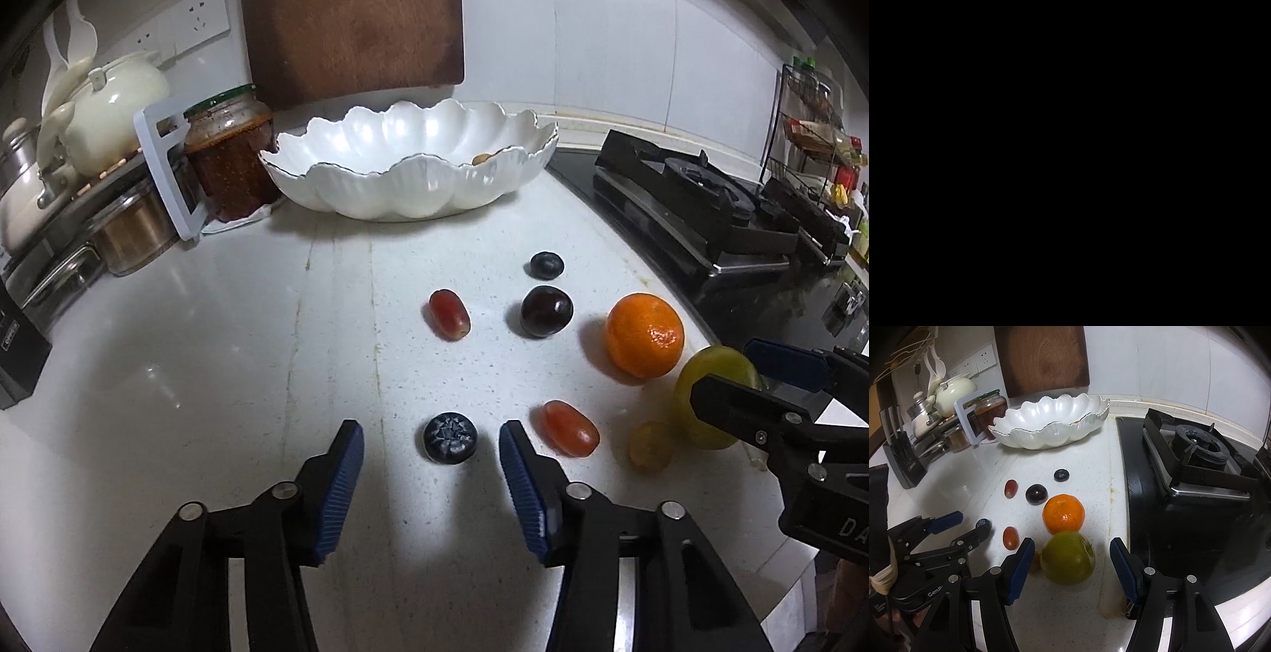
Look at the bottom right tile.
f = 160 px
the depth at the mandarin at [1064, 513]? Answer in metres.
0.15
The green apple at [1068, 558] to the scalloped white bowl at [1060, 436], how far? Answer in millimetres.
203
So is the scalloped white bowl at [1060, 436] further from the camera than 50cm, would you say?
No.
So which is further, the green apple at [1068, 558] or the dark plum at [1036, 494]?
dark plum
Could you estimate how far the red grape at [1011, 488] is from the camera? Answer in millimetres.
216
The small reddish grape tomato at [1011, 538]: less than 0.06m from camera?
No.
